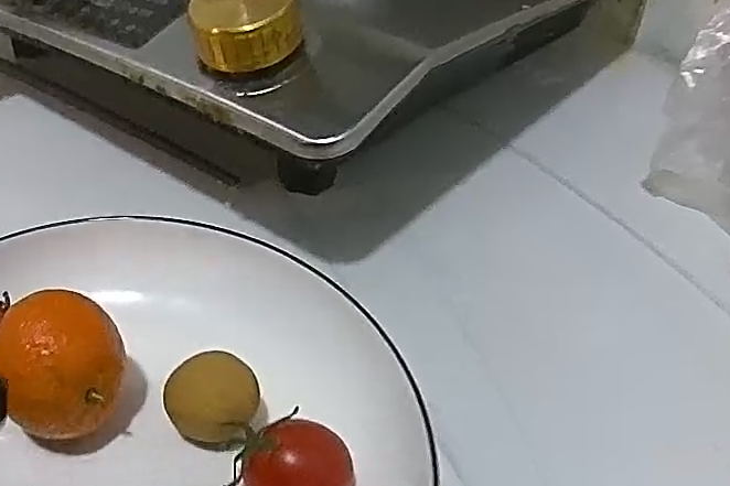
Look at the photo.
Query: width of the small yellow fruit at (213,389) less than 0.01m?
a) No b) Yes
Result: a
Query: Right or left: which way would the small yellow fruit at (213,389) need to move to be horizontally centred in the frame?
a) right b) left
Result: a
